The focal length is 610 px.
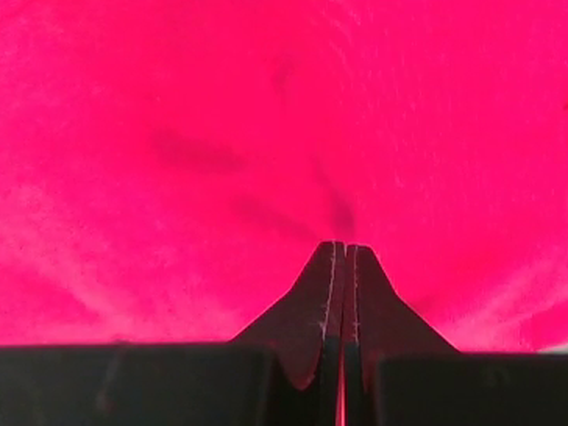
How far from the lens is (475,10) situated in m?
0.131

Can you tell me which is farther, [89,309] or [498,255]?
[89,309]

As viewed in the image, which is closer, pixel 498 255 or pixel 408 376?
pixel 408 376

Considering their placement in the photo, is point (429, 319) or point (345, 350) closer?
point (345, 350)

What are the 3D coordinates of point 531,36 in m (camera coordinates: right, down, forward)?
(0.056, -0.040, 0.131)

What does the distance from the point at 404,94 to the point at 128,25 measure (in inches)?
2.65

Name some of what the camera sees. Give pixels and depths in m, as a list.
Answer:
- pink t-shirt (245,50): 0.146 m

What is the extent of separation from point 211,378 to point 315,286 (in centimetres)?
7.9

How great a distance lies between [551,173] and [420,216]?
3.3 centimetres

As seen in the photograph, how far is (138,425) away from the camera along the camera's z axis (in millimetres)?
34

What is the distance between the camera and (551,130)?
13.7 cm

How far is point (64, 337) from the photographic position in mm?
183

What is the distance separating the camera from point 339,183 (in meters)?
0.153

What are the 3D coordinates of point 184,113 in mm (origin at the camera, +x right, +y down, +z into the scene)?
(-24, -25, 154)

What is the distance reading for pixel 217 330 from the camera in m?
0.175

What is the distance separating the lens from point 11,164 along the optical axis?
0.540 feet

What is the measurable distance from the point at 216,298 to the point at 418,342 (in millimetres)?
93

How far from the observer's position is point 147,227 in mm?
166
